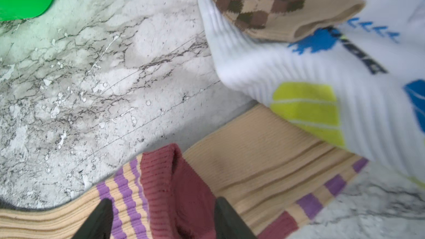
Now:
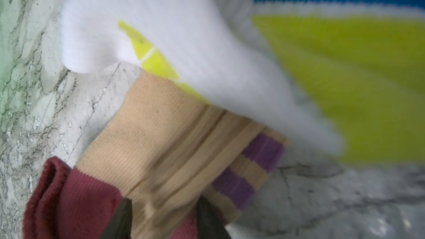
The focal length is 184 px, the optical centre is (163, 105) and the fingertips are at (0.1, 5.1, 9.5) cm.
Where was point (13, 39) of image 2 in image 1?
[101, 3]
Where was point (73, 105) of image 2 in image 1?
[159, 88]
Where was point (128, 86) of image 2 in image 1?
[227, 97]
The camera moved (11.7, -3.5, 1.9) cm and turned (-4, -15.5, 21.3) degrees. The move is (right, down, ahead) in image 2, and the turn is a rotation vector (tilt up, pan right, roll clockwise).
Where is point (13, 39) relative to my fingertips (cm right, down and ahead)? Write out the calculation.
In image 1: (101, 3)
Lens distortion: small
Corrected for the turn = (101, 3) rotated by (4, 15.5, -21.3) degrees = (118, 14)
Parallax in x = 118 - 13 = 105 px
Pixels from centre = 118 - 163 = -45 px
Depth = (focal length × move right - pixels from centre × move ahead) / parallax = (184 × 11.7 - (-45) × 1.9) / 105 = (2152.8 - (-85.5)) / 105 = 2238.3 / 105 = 21.3 cm
Right of the camera ≈ -17.4 cm
Down from the camera ≈ -7.2 cm
Offset = (right, down, depth) - fingertips = (-17.4, -7.2, 21.3) - (0.1, 5.1, 9.5) = (-17.5, -12.3, 11.8) cm
Is that point where the fingertips would close? no
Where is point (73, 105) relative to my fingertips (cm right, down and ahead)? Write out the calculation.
In image 1: (159, 88)
Lens distortion: small
Corrected for the turn = (159, 88) rotated by (4, 15.5, -21.3) degrees = (200, 68)
Parallax in x = 200 - 73 = 127 px
Pixels from centre = 200 - 163 = 37 px
Depth = (focal length × move right - pixels from centre × move ahead) / parallax = (184 × 11.7 - 37 × 1.9) / 127 = (2152.8 - 70.3) / 127 = 2082.5 / 127 = 16.4 cm
Right of the camera = (x - centre x) × depth / focal length = (73 - 163) × 16.4 / 184 = -8.0 cm
Down from the camera = (y - centre y) × depth / focal length = (105 - 105) × 16.4 / 184 = 0.0 cm
Offset = (right, down, depth) - fingertips = (-8.0, 0.0, 16.4) - (0.1, 5.1, 9.5) = (-8.1, -5.1, 6.9) cm
Is that point where the fingertips would close? no
